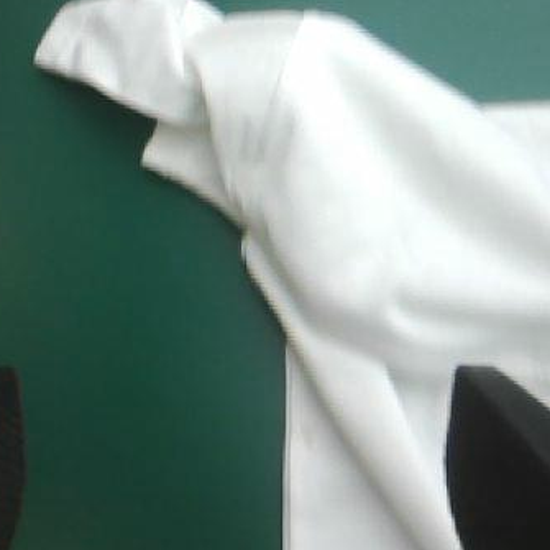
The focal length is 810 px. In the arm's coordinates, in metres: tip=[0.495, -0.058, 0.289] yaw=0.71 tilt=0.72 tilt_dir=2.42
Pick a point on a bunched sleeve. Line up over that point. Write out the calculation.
Bunched sleeve: at (123, 46)
Going straight down, the gripper lands at: (303, 472)
Error right in the picture ≈ -0.071 m
Error up in the picture ≈ 0.185 m
Picture right, in the arm's axes = (cos(yaw), sin(yaw)) = (cos(0.71), sin(0.71)) = (0.758, 0.652)
Picture up, in the arm's axes = (-sin(yaw), cos(yaw)) = (-0.652, 0.758)
Move = error right · picture right + error up · picture up = -0.071 · (0.758, 0.652) + 0.185 · (-0.652, 0.758) = (-0.174, 0.094) m
Goal = tip + move = (0.495, -0.058) + (-0.174, 0.094) = (0.321, 0.036) m
Length of the move = √((-0.174)² + 0.094²) = 0.198 m
Lined up to begin with (within 0.02 m)? 0.198 ≥ 0.02, so no
